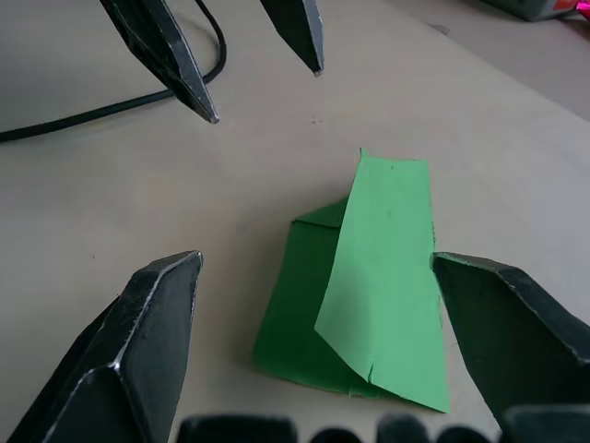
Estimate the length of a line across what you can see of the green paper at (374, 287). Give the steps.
True size ≈ 9.1 cm
Opposite edges: (363, 156), (384, 388)
Size in the image = √((384 - 363)² + (388 - 156)²) = 233 px
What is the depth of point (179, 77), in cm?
11.9
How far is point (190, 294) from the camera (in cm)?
9.4
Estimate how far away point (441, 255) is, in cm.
9.9
